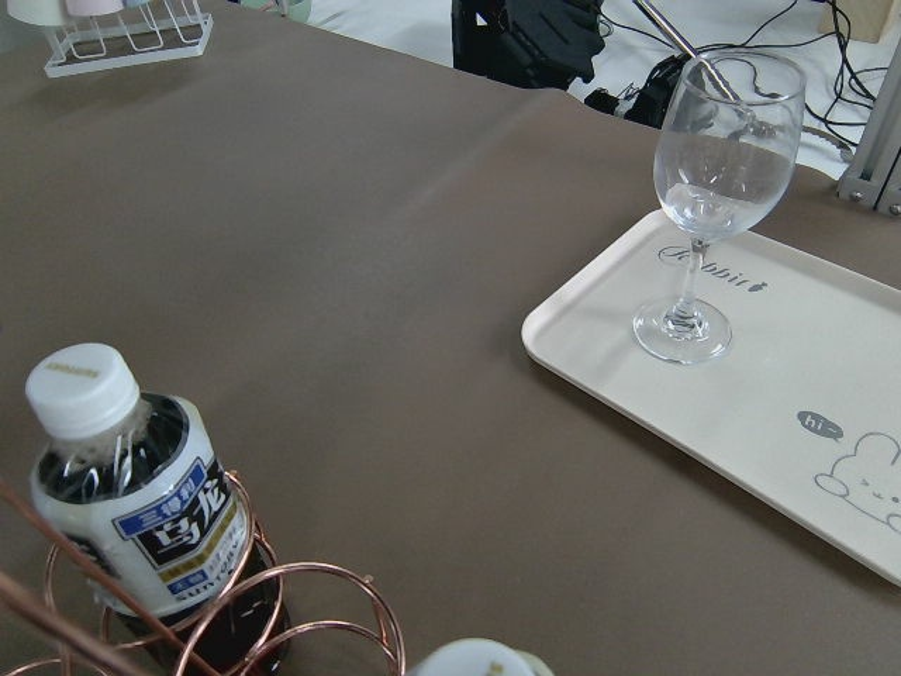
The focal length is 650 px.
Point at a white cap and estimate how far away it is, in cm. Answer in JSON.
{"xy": [82, 390], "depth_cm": 20.9}
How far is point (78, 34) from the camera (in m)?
0.977
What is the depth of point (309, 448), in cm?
44.6
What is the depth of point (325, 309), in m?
0.542
